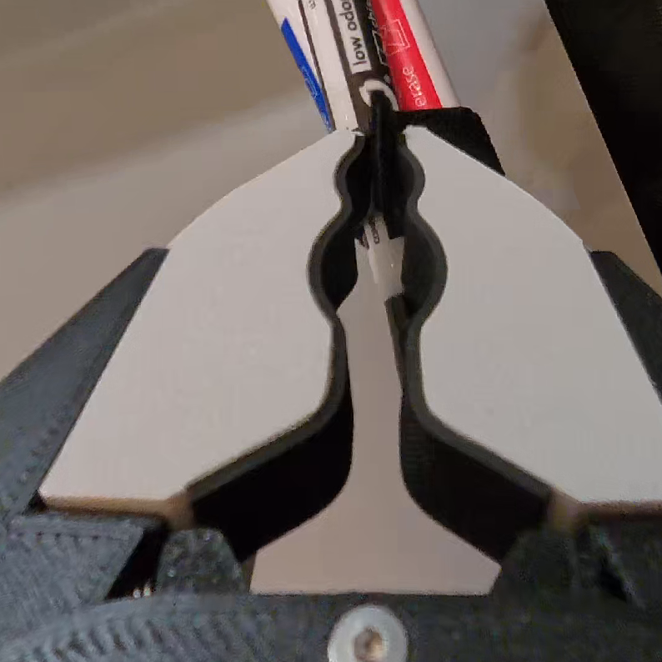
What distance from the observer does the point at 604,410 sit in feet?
0.24

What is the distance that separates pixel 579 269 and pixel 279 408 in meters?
0.04

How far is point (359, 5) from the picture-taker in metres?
0.14

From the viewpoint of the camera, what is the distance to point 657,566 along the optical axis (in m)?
0.06

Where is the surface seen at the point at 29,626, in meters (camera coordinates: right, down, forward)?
(-0.024, 0.023, 0.063)

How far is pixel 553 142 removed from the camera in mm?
236

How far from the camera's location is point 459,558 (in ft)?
0.77

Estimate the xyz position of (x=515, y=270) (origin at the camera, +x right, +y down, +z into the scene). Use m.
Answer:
(0.026, -0.009, 0.090)

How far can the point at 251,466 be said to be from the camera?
0.07 meters

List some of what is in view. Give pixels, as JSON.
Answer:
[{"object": "black strap", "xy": [382, 171]}]

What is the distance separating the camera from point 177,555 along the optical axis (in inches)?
2.58

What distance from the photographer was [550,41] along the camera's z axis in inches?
9.39
